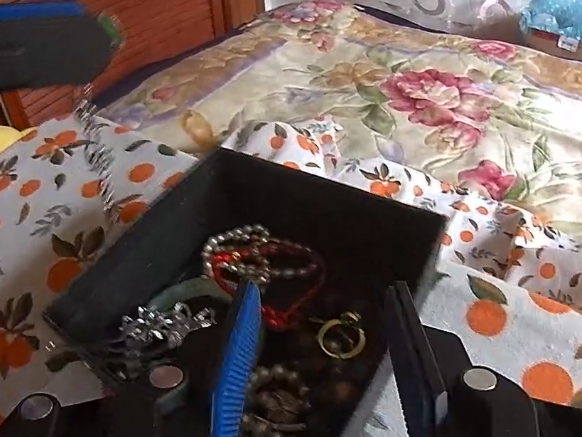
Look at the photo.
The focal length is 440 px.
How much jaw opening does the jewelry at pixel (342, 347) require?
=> That'd be about 2.1 cm.
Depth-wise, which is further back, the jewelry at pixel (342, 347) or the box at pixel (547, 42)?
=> It would be the box.
